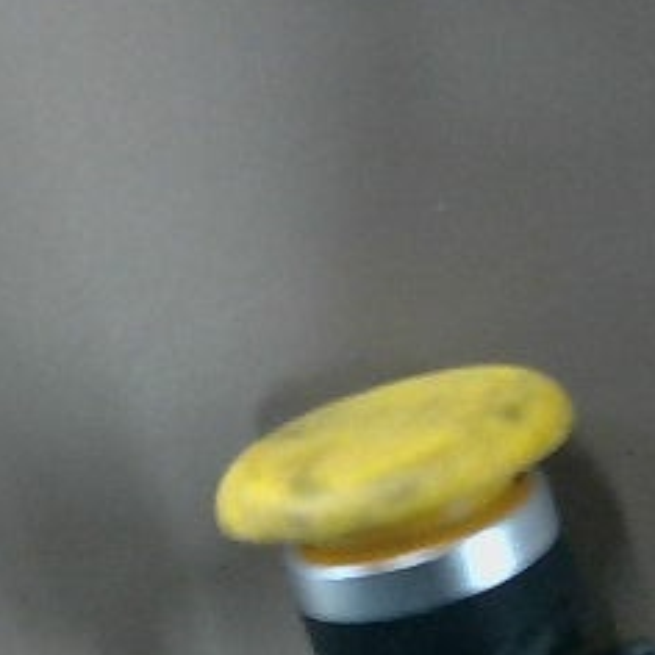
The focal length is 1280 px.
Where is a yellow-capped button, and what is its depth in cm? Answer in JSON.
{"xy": [414, 453], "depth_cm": 12.4}
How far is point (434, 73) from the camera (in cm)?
15.0
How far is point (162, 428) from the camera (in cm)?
15.9
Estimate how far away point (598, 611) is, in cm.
15.5
